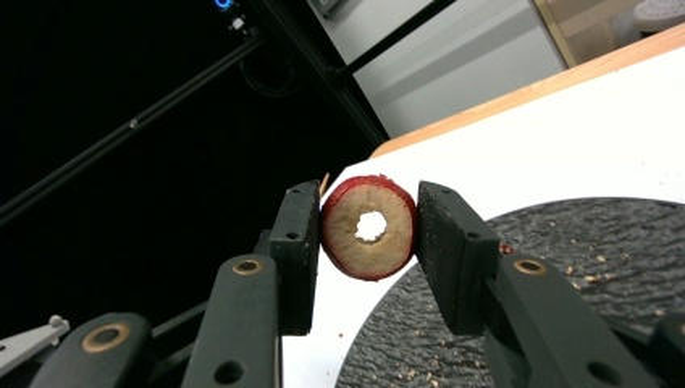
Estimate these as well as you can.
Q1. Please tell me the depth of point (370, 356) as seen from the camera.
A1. 0.21 m

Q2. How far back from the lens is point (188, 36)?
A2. 1.31 m

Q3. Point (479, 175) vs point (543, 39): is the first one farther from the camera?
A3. no

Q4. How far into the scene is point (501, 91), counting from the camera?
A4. 1.47 m

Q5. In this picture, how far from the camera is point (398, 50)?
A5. 1.61 m

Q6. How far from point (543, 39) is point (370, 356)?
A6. 1.45 m

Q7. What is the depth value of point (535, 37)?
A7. 1.28 m

